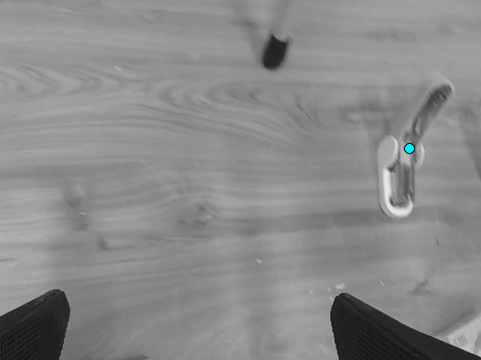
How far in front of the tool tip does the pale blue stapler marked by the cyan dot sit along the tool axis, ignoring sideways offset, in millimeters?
219

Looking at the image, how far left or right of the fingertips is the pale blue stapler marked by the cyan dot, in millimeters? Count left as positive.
-170

